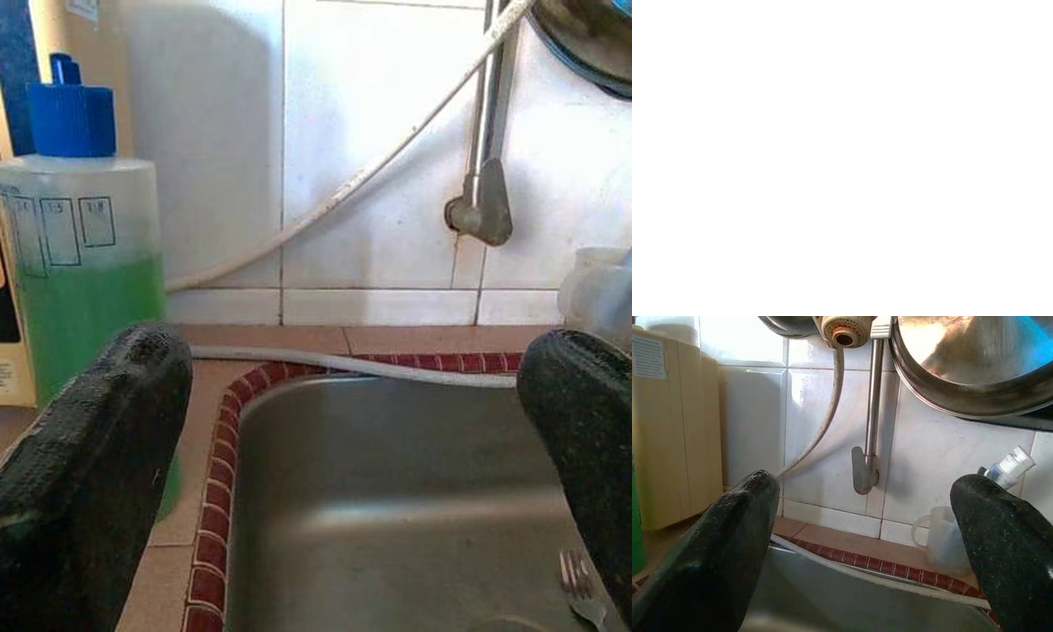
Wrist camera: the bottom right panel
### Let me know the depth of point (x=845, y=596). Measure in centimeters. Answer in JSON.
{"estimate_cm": 39.0}

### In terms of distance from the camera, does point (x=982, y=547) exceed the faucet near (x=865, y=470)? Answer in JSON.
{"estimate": false}

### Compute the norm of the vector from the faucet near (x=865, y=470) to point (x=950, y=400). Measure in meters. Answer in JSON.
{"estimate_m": 0.141}

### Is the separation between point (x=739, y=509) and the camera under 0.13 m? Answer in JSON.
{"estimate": true}

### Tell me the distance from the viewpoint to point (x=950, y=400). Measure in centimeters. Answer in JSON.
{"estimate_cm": 33.8}

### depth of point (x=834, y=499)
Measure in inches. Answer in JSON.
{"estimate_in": 18.4}

